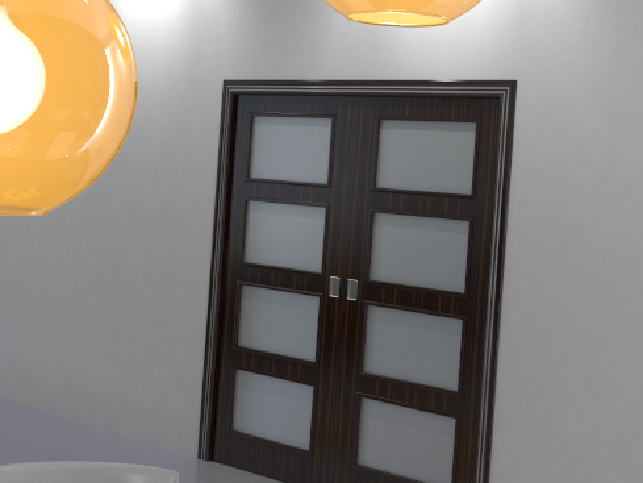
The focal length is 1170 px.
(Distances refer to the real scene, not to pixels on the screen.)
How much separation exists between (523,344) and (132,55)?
4118mm

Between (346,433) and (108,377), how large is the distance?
172 cm

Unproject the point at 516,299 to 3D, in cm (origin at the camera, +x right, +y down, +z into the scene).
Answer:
(85, 25, 522)

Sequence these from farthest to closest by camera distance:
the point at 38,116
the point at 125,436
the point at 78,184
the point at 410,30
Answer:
the point at 125,436 > the point at 410,30 > the point at 78,184 > the point at 38,116

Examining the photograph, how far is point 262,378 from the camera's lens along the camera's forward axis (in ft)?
20.2

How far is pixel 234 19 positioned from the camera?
6.22m

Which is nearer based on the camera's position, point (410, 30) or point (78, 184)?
point (78, 184)

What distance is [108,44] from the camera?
1218mm

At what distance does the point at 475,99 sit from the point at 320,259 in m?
1.17

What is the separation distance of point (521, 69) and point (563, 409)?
58.2 inches

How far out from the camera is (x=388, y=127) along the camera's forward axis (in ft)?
18.6

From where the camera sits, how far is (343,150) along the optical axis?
19.1ft

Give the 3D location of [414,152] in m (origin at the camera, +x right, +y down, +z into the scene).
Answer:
(0.44, -0.43, 5.58)

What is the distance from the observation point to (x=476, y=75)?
533 centimetres

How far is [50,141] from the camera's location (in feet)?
3.86

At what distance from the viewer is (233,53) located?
6.23m

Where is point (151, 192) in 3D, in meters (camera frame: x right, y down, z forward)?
(-0.97, -0.28, 6.61)

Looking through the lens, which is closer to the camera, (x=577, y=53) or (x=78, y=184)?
(x=78, y=184)

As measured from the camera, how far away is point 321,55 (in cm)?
586

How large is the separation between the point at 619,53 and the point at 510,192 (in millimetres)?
761

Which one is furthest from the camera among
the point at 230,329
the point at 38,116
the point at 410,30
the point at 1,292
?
the point at 1,292

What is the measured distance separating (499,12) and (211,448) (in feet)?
9.12

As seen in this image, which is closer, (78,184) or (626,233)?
(78,184)
